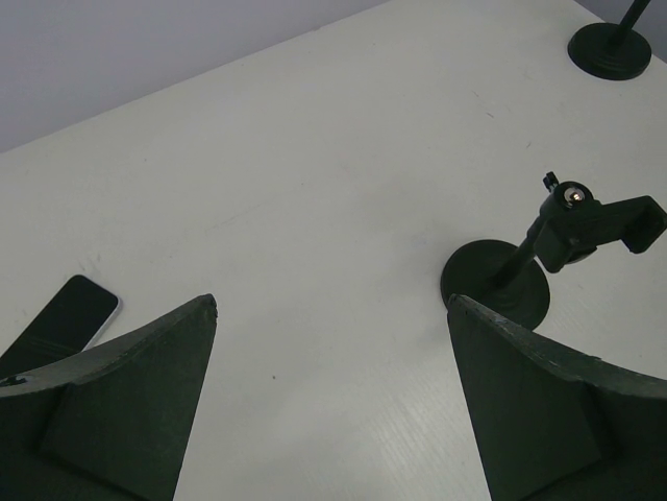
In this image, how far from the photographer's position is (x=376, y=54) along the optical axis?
24.04 inches

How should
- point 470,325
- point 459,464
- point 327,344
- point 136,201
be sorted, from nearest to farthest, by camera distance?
point 470,325
point 459,464
point 327,344
point 136,201

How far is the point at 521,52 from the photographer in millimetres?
609

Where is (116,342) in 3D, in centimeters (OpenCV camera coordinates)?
(-5.3, 2.1, 9.8)

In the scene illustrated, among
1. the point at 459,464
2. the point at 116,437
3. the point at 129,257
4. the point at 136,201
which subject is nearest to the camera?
the point at 116,437

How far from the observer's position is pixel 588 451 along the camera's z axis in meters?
0.067

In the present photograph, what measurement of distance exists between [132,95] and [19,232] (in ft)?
0.770

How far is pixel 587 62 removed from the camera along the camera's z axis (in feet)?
1.924

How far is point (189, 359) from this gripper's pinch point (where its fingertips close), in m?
0.052

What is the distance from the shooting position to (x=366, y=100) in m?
0.567

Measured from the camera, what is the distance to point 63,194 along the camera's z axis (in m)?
0.502

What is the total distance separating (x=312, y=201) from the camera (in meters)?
0.492

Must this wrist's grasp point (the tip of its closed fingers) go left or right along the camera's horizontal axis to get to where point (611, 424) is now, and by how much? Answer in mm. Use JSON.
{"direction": "right", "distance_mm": 43}

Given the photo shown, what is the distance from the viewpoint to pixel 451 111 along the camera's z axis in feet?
1.827

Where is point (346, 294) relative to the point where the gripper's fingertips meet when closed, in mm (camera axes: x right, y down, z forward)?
(13, 23, 289)

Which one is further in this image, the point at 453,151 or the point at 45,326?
the point at 453,151

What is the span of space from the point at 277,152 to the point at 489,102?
0.301 m

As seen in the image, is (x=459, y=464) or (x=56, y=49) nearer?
(x=459, y=464)

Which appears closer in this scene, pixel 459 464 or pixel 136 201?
pixel 459 464

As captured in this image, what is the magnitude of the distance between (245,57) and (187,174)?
0.735 ft

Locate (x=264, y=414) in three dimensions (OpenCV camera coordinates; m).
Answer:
(-0.068, 0.149, 0.384)

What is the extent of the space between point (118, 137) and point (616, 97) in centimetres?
68.7

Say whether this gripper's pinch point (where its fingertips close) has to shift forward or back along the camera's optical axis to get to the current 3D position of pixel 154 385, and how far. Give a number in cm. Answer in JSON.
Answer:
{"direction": "back", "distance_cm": 5.0}

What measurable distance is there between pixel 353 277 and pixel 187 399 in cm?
33.3

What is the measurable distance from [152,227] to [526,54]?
1.916 feet

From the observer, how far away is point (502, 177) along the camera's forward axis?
50.5cm

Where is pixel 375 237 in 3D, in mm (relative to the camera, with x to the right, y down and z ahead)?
(46, -22, 469)
